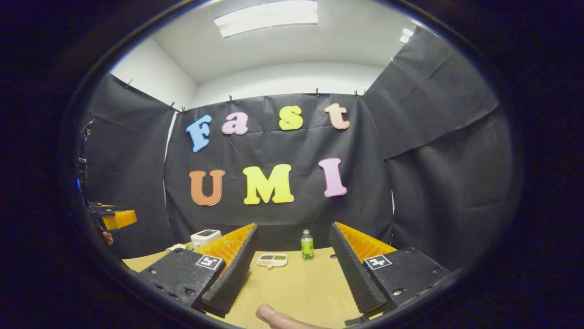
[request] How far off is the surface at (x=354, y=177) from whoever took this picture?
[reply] 40.0 inches
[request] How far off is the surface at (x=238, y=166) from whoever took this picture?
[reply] 41.6 inches
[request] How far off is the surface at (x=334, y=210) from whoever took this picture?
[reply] 38.0 inches
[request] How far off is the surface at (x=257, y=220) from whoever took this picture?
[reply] 37.5 inches
